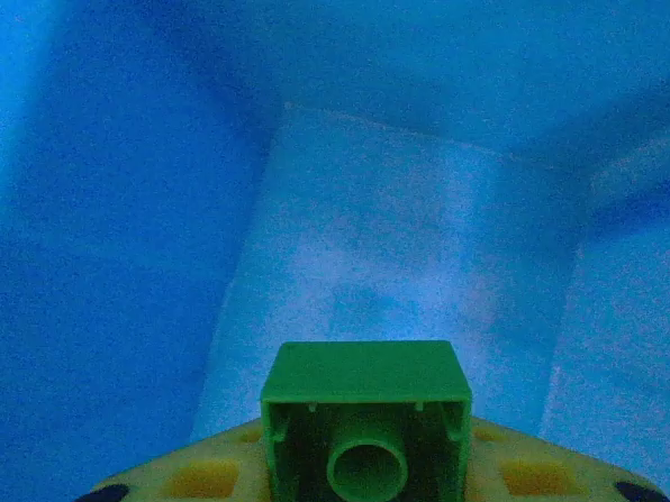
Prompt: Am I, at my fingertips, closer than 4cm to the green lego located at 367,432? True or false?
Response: true

